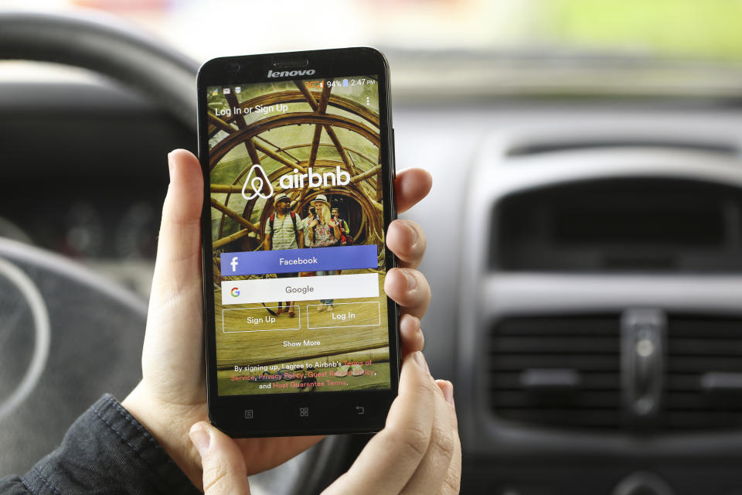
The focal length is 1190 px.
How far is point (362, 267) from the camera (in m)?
0.480
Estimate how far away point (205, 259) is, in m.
0.487
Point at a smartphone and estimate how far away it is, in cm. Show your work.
Location: (291, 243)
Endpoints: (294, 54), (300, 431)
Size in the image = √((300 - 294)² + (431 - 54)²) = 377 px
True size ≈ 15.3 cm
Distance from the camera = focal length · true size / size in the image = 1190 · 15.3 / 377 = 48.3 cm
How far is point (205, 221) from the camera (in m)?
0.486
